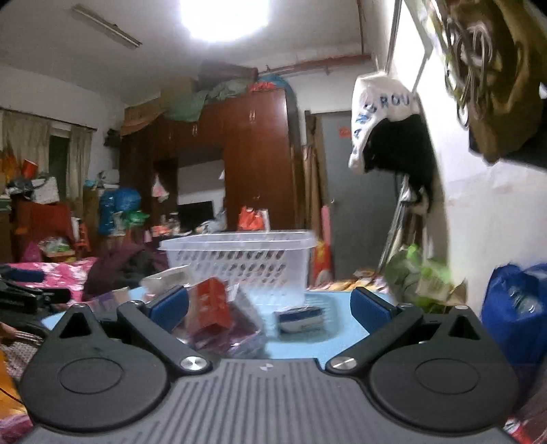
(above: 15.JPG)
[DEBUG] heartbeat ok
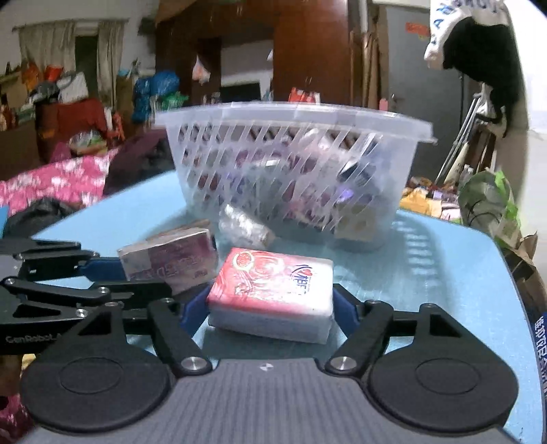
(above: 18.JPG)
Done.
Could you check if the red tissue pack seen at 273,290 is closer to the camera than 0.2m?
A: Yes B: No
A: Yes
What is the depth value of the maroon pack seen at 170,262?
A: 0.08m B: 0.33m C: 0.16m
C: 0.16m
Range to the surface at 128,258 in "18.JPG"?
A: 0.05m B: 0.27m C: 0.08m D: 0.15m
D: 0.15m
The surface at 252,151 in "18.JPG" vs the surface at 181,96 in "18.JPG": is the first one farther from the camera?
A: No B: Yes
A: No
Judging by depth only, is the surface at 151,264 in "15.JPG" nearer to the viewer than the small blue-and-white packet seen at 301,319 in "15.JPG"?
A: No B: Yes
A: No
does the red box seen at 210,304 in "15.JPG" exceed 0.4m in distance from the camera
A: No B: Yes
A: No
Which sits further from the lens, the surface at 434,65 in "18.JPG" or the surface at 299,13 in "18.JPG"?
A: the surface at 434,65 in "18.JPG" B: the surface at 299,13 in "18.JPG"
B: the surface at 299,13 in "18.JPG"
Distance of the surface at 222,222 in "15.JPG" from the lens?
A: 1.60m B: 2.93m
B: 2.93m
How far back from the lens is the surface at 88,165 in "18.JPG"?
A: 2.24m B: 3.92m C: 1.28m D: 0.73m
C: 1.28m
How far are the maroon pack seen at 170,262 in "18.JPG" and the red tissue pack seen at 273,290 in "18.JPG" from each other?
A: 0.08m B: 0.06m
A: 0.08m
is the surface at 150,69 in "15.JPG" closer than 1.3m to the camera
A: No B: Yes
A: No
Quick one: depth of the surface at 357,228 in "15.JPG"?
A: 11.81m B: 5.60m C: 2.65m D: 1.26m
C: 2.65m
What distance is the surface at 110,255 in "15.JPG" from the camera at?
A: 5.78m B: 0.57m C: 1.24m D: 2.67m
C: 1.24m
